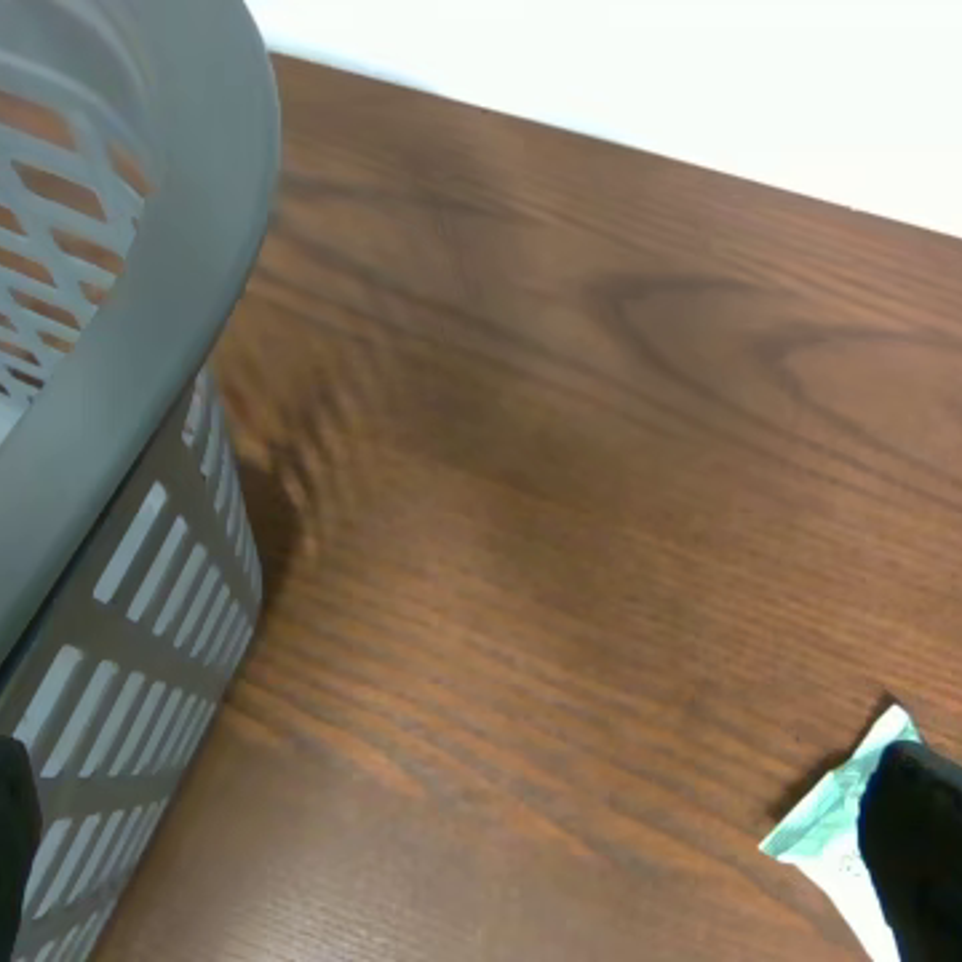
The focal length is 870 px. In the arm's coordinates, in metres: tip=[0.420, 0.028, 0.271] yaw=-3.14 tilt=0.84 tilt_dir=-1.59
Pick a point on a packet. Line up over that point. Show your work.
Packet: at (816, 837)
Where the gripper would land: (420, 820)
Error right in the image ~ 0.156 m
Error up in the image ~ -0.005 m
Image right, in the arm's axes = (cos(yaw), sin(yaw)) = (cos(-3.14), sin(-3.14)) = (-1.000, -0.002)
Image up, in the arm's axes = (-sin(yaw), cos(yaw)) = (0.002, -1.000)
Move = error right * image right + error up * image up = 0.156 * (-1.000, -0.002) + (-0.005) * (0.002, -1.000) = (-0.156, 0.005) m
Goal = tip + move = (0.420, 0.028) + (-0.156, 0.005) = (0.264, 0.033) m
Length of the move = sqrt((-0.156)**2 + 0.005**2) = 0.156 m
Lined up already (within 0.02 m)? 0.156 >= 0.02, so no
